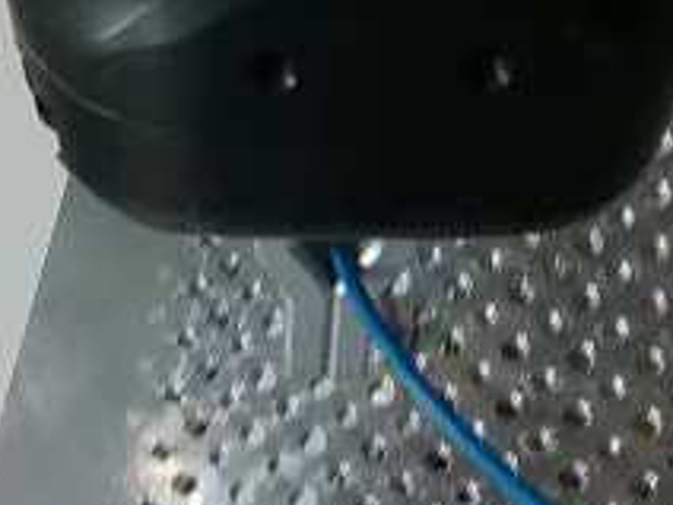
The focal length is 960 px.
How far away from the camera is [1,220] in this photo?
1.229 feet

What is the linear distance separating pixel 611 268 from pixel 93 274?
17.9 cm

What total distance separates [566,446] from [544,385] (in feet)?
0.07

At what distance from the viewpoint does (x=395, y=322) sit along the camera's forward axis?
1.067ft

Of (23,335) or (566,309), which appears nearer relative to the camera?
(566,309)

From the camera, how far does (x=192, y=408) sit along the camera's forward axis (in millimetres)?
322

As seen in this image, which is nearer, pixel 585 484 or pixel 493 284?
pixel 585 484

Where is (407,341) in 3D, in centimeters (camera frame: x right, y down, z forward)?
(2.4, 3.0, 32.2)

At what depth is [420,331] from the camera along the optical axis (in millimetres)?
323

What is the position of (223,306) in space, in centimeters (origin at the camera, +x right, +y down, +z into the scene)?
(-3.9, 1.9, 33.2)

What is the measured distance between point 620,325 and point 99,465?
17.6cm

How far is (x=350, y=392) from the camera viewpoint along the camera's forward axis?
0.32m

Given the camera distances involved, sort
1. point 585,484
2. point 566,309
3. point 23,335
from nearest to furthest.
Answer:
point 585,484, point 566,309, point 23,335

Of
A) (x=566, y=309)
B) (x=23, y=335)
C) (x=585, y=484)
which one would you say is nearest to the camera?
(x=585, y=484)

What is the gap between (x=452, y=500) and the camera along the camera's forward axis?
0.30m

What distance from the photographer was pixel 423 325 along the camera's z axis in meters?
0.32

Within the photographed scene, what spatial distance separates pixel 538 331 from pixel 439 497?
2.46 inches

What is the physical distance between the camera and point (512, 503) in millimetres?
296

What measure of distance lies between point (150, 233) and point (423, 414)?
0.12 metres

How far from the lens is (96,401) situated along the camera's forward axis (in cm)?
32.7

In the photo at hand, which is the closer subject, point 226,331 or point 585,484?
point 585,484

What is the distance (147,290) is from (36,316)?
43 millimetres

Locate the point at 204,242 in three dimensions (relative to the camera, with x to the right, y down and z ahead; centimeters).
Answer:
(-4.7, -0.3, 34.2)
